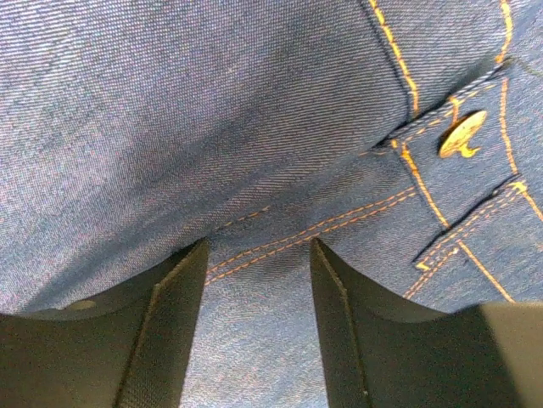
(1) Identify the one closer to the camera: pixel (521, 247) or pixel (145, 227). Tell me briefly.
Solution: The nearer one is pixel (145, 227).
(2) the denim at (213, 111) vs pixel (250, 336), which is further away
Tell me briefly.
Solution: Pixel (250, 336) is more distant.
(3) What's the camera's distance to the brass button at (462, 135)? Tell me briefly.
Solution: Looks like 133 mm.
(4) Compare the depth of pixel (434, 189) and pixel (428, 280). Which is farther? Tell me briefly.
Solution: Pixel (428, 280), I'd say.
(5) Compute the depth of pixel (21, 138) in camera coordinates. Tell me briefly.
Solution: Roughly 107 mm.
